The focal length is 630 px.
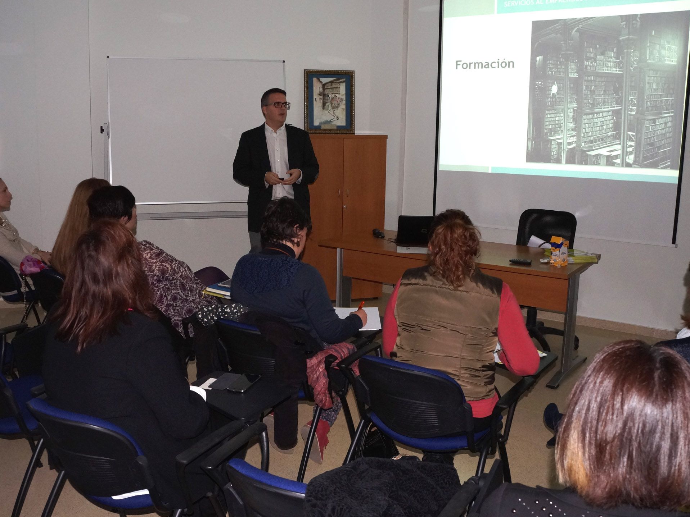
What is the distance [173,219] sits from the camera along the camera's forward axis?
578cm

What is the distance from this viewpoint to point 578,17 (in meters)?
4.93

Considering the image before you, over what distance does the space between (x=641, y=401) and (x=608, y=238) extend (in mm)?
4323

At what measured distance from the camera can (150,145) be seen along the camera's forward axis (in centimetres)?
556

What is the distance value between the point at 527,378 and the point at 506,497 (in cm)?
129

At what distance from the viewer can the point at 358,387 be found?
7.92 feet

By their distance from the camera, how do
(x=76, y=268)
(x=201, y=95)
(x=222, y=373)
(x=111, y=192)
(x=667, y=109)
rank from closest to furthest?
(x=76, y=268)
(x=222, y=373)
(x=111, y=192)
(x=667, y=109)
(x=201, y=95)

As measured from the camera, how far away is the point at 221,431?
6.11ft

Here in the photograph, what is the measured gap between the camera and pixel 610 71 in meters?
4.87

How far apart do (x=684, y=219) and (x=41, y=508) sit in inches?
179

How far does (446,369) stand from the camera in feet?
7.76

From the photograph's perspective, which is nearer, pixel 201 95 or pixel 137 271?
pixel 137 271

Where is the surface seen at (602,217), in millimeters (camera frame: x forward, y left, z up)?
(5050, -2054, 329)

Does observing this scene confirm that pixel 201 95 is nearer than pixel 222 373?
No

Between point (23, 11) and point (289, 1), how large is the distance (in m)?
2.28

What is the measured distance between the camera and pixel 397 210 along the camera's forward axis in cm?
612

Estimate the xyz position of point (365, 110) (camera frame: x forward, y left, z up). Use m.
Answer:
(6.10, -0.20, 1.43)

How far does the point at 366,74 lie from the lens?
6051 mm

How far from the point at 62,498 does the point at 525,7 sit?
4.77 meters

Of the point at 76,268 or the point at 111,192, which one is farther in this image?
the point at 111,192

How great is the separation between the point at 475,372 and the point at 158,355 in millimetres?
1166

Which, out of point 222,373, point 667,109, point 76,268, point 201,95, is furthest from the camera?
point 201,95
